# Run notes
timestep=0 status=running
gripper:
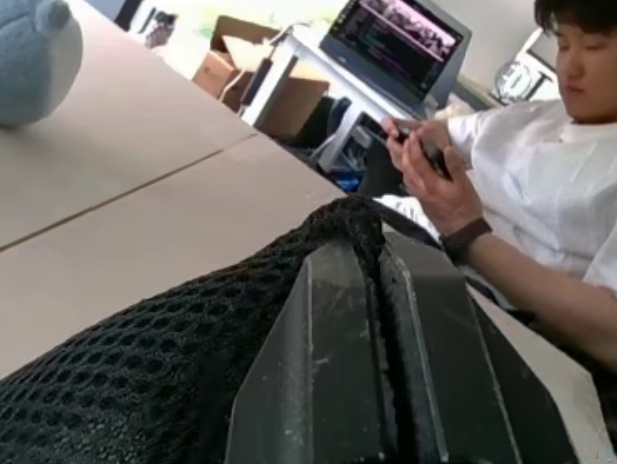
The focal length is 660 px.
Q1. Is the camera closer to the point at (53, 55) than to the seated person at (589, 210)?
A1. yes

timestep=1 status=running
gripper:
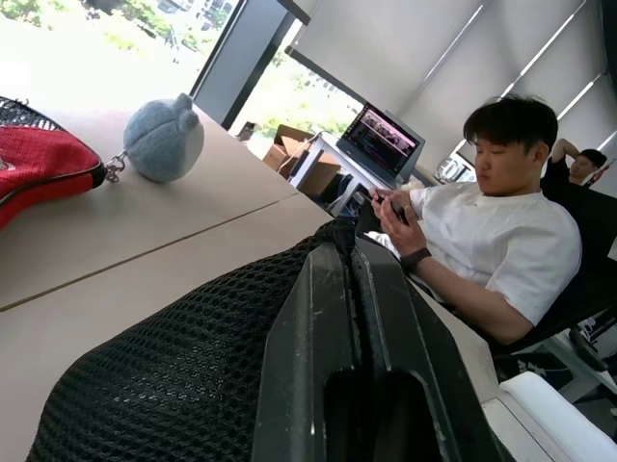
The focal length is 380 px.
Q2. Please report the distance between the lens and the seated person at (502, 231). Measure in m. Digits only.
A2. 0.874

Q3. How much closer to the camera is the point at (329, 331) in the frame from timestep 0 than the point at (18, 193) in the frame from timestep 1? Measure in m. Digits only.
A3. 0.162

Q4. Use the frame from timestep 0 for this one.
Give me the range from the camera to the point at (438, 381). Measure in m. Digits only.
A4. 0.065

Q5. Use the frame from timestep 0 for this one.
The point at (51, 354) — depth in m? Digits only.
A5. 0.122

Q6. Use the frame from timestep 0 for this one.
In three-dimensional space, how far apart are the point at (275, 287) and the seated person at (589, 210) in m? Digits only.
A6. 0.878

